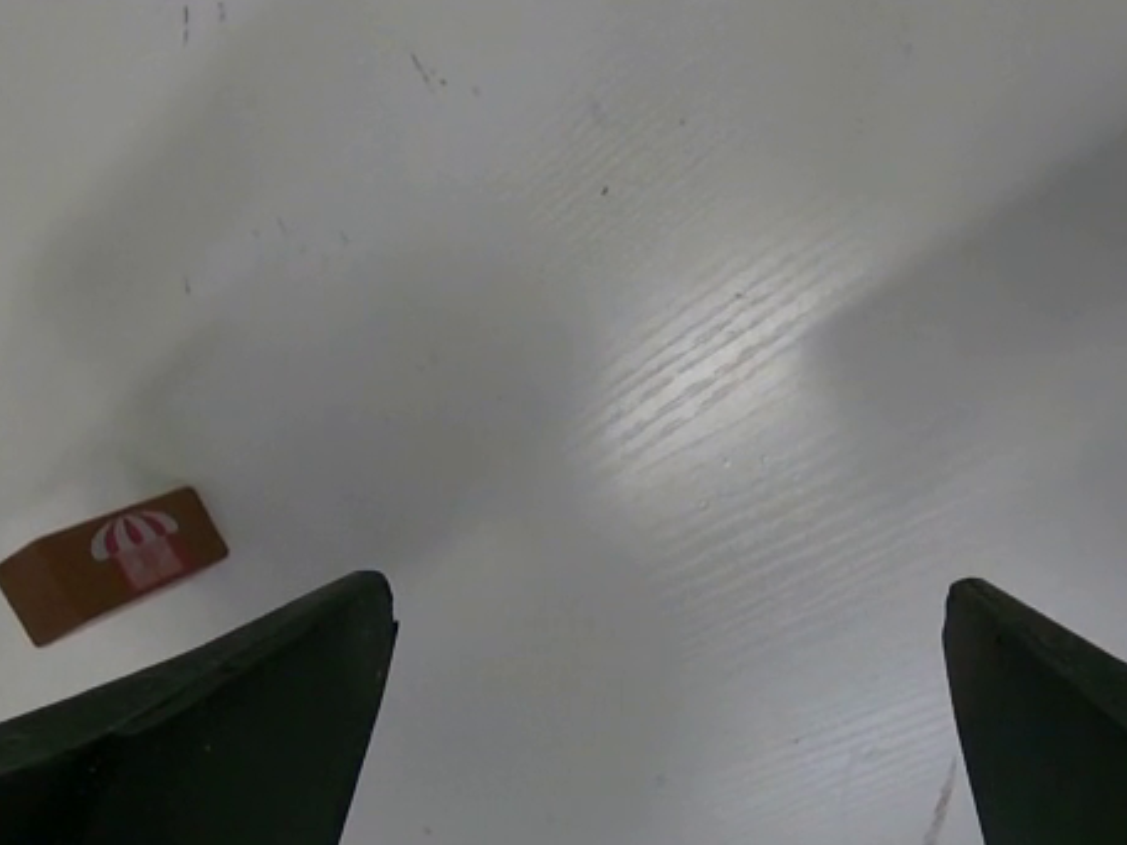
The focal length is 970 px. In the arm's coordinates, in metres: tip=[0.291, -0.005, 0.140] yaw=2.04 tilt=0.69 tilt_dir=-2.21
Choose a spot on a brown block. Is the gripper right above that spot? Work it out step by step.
Brown block: pixel (122, 554)
Spot straight below the gripper: (844, 430)
Gap right in the image ≈ -0.227 m
Gap up in the image ≈ -0.051 m
Image right, in the arm's axes = (cos(yaw), sin(yaw)) = (cos(2.04), sin(2.04)) = (-0.452, 0.892)
Image up, in the arm's axes = (-sin(yaw), cos(yaw)) = (-0.892, -0.452)
Move = gap right · image right + gap up · image up = -0.227 · (-0.452, 0.892) + (-0.051) · (-0.892, -0.452) = (0.148, -0.179) m
Target = tip + move = (0.291, -0.005) + (0.148, -0.179) = (0.439, -0.184) m
Distance to move = √(0.148² + (-0.179)²) = 0.232 m
Lined up (within 0.02 m)? 0.232 ≥ 0.02, so no
